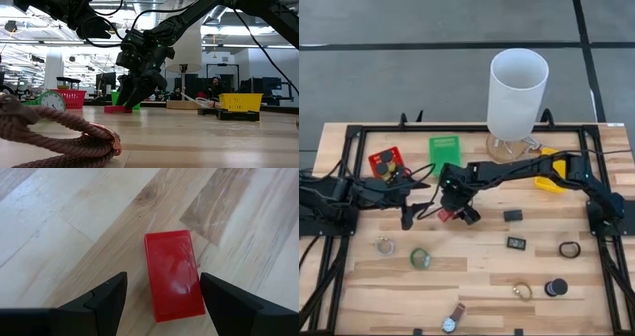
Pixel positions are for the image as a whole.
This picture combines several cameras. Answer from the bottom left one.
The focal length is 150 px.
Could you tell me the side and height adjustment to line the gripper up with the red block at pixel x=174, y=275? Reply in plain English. You point straight at the red block at pixel x=174, y=275 after moving 0.7 centimetres right and 0.3 centimetres up.
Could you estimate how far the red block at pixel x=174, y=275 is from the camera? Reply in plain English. The depth at the red block at pixel x=174, y=275 is 10.8 centimetres.
